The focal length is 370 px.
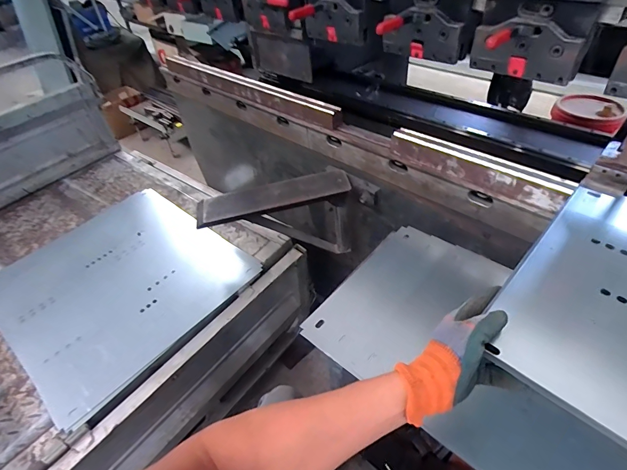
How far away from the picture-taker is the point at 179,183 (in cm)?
126.3

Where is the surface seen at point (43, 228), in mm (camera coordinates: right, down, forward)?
(-823, -19, 1119)

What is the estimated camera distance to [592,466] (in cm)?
50.5

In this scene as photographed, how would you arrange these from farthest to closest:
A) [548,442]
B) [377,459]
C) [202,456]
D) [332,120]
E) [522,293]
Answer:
[377,459] → [332,120] → [548,442] → [522,293] → [202,456]

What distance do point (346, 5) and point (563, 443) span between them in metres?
0.826

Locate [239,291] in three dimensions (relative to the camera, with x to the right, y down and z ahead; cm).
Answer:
(-18.7, 14.4, 92.9)

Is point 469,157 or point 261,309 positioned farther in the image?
point 261,309

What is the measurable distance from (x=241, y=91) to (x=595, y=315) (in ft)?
3.356

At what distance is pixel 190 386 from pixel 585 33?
1.033m

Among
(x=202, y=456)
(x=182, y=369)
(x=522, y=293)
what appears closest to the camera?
(x=202, y=456)

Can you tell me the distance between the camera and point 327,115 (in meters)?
0.917

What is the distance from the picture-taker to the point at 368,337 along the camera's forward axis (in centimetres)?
60.9

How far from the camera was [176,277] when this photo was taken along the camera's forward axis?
96.3cm

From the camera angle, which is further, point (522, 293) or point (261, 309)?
point (261, 309)

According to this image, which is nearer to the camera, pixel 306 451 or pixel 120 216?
pixel 306 451

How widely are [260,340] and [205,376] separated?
184 mm

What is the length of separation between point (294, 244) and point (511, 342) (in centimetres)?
70.9

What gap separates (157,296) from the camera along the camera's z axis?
0.932 metres

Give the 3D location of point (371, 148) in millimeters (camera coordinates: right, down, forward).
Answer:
(137, -203, 862)

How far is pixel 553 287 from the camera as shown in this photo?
0.464 metres

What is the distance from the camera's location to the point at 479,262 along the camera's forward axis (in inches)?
27.83

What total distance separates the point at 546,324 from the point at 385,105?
0.817 meters

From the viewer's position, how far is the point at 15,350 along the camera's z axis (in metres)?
0.862
